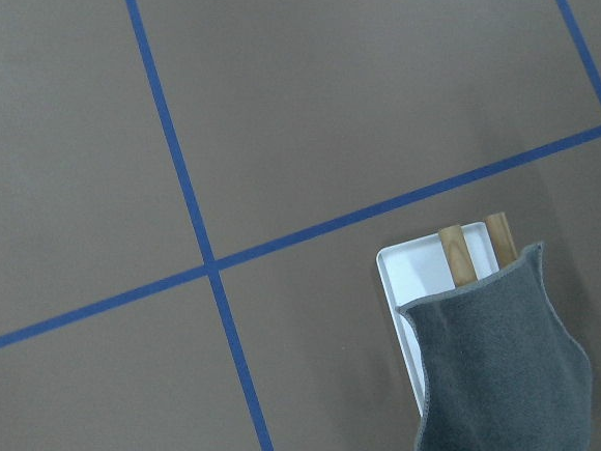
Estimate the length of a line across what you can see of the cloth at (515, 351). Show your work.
True span ≈ 12.3 cm
Edges: (423, 363), (578, 344)
Span in the image = sqrt((578 - 423)^2 + (363 - 344)^2) = 156 px
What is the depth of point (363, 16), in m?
0.475
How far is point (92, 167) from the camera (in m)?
0.461
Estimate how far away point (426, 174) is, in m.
0.453
